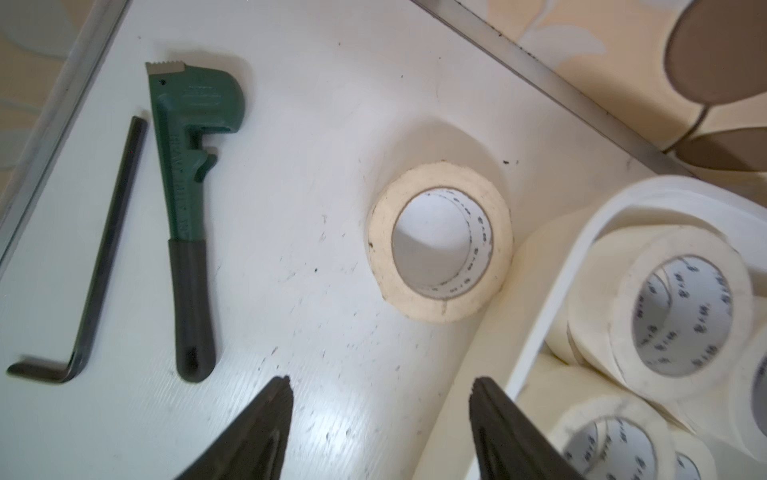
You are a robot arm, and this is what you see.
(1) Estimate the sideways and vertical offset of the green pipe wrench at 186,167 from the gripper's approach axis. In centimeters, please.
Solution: 14.2 cm to the left, 4.4 cm up
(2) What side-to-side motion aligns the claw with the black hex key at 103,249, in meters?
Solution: 0.211 m to the left
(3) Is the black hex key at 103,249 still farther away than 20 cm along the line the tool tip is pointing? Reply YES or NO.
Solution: NO
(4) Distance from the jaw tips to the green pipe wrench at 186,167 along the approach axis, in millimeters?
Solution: about 133 mm
